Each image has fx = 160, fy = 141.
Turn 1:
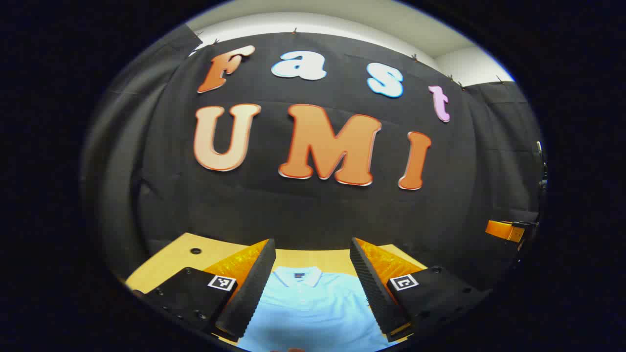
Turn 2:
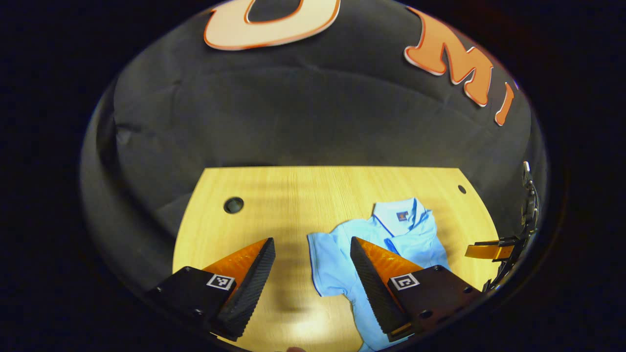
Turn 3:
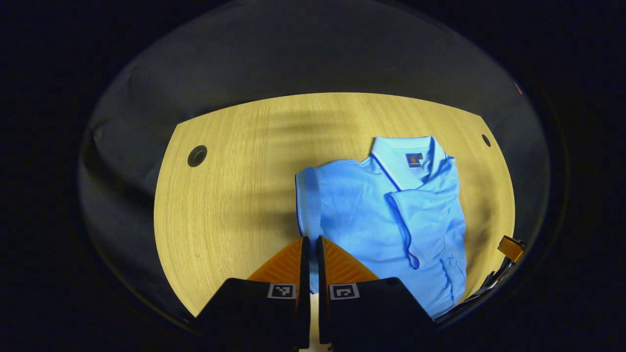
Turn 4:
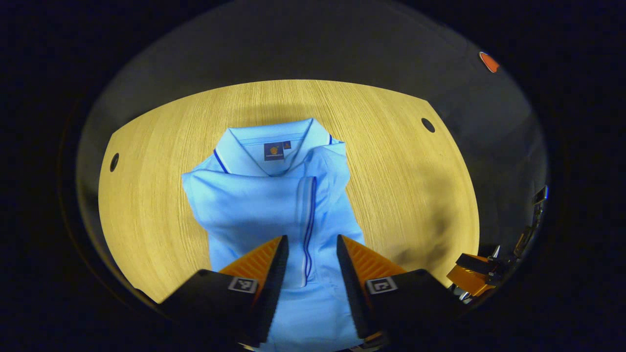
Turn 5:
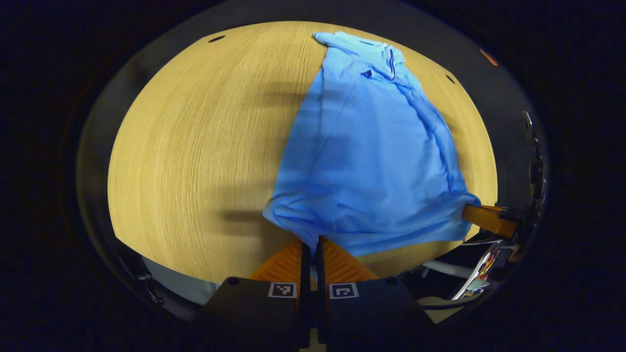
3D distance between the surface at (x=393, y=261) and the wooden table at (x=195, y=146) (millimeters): 328
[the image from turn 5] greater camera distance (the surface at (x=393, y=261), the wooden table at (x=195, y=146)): surface at (x=393, y=261)
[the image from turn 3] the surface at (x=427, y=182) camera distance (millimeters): 224
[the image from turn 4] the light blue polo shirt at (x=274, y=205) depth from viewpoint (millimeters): 186
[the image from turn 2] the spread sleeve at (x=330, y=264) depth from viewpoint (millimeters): 270
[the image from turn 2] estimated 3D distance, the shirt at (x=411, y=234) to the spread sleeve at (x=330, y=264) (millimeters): 212
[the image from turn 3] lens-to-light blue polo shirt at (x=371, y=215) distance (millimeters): 220
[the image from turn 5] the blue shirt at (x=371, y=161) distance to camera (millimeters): 179
